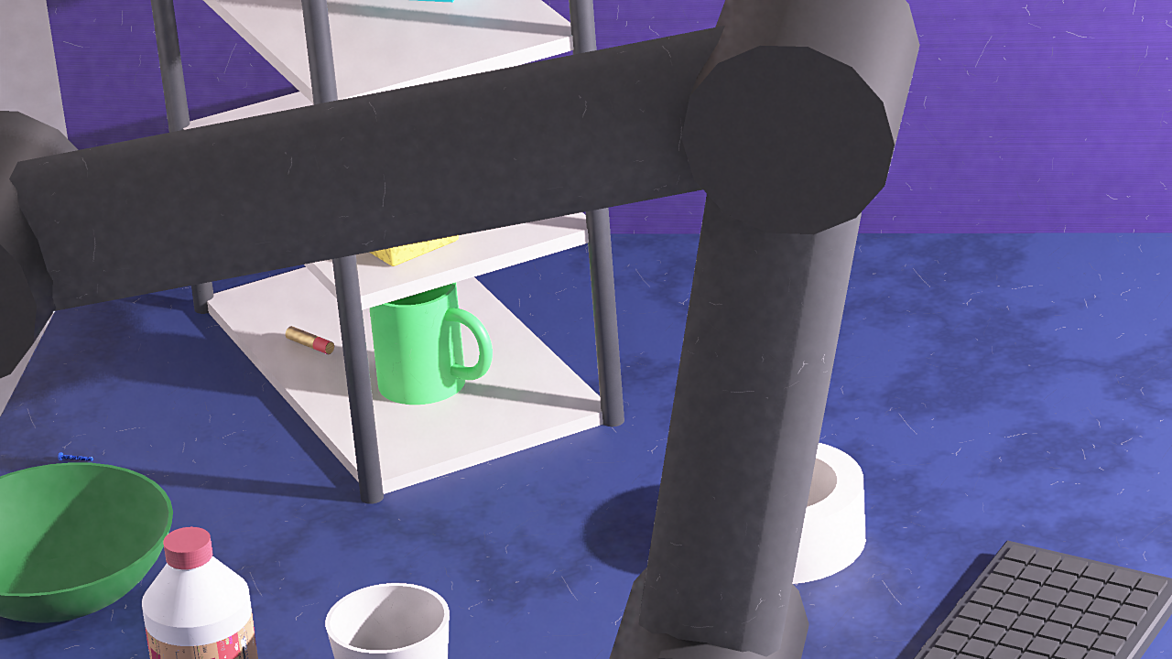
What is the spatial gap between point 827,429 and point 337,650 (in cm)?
51.0

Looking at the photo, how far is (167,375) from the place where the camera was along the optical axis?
108.56 inches

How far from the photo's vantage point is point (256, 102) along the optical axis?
2895 mm

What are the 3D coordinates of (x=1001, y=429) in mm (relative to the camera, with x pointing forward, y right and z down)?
(2603, 303, 73)

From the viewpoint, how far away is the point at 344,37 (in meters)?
2.517

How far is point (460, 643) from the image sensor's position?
2411mm

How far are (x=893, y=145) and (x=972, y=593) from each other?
0.697m

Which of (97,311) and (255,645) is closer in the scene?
(255,645)

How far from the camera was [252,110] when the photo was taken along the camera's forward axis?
2.780 m

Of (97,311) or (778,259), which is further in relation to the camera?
(97,311)

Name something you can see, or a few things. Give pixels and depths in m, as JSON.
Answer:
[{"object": "mug", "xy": [425, 347], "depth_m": 2.647}, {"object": "battery", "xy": [309, 340], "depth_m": 2.751}]

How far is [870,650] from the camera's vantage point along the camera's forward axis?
2.371 metres

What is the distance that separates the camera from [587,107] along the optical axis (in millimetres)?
1796

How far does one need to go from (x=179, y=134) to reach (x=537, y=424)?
82.4cm

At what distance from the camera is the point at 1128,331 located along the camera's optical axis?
271.3cm

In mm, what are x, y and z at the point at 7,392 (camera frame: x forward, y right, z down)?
(4194, -679, 74)

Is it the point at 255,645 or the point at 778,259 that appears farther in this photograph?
the point at 255,645

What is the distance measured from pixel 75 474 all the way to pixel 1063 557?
0.702m
